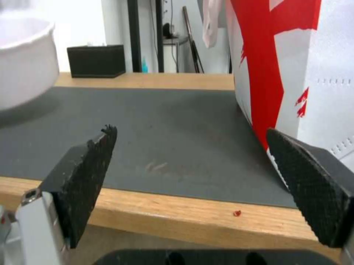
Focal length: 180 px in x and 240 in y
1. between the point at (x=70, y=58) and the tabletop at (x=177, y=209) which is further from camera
the point at (x=70, y=58)
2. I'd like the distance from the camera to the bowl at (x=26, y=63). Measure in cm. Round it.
36 cm
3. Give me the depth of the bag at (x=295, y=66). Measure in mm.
187 mm
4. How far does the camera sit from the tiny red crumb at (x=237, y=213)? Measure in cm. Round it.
20 cm
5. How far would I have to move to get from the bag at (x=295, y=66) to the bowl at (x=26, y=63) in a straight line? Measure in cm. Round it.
46 cm
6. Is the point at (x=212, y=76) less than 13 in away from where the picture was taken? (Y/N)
N
